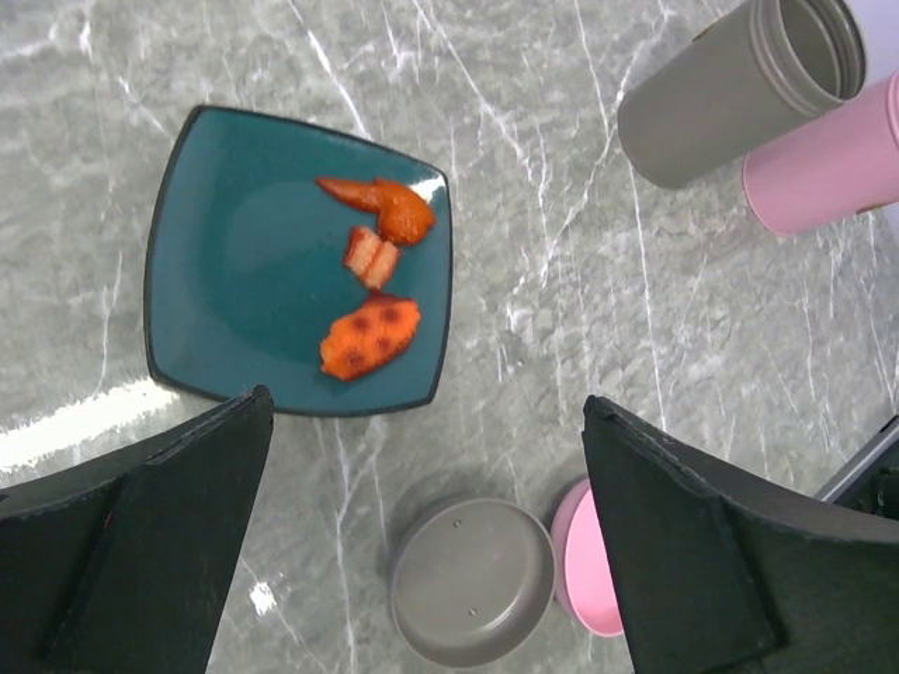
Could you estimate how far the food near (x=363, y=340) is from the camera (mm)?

About 340 mm

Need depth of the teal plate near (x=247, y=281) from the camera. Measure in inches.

About 13.1 in

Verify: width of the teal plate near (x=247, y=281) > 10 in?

No

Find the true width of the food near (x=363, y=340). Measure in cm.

About 3.7 cm

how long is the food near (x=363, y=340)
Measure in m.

About 0.075 m

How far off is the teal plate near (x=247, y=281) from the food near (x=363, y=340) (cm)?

About 7.8 cm

